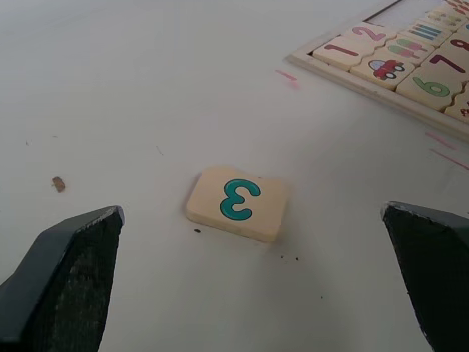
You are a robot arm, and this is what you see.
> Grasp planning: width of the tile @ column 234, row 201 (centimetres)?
Around 3.5 cm
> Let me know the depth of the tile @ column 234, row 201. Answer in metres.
Around 0.148 m
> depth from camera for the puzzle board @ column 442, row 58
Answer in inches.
Around 9.6 in
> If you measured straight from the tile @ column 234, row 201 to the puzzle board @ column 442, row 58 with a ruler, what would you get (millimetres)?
Around 184 mm
